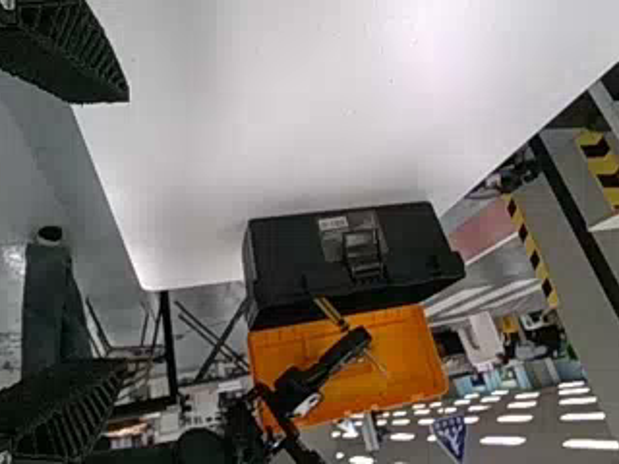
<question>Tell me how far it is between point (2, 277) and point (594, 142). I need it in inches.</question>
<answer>approx. 135.6 in</answer>
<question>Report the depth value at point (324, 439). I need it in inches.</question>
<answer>approx. 278.5 in</answer>
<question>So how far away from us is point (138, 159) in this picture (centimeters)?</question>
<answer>approx. 46.1 cm</answer>
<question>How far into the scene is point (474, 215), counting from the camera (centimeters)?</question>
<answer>approx. 352.0 cm</answer>
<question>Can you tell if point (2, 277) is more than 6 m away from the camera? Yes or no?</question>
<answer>no</answer>
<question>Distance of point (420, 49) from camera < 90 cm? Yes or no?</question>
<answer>yes</answer>
